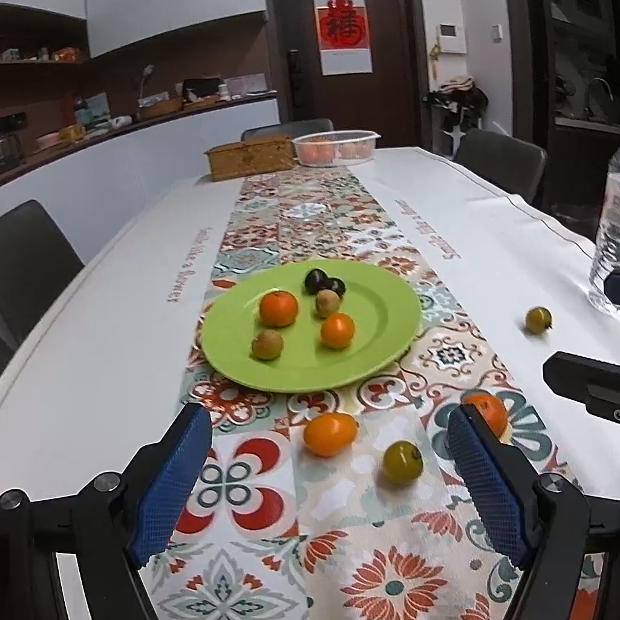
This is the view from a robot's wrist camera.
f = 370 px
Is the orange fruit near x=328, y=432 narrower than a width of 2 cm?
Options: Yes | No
No
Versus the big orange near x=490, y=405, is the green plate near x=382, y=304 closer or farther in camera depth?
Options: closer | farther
farther
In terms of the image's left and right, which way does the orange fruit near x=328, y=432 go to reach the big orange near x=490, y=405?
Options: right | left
right
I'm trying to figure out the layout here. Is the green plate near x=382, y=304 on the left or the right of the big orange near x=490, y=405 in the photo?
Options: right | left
left
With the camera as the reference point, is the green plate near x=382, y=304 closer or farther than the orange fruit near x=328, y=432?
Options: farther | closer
farther
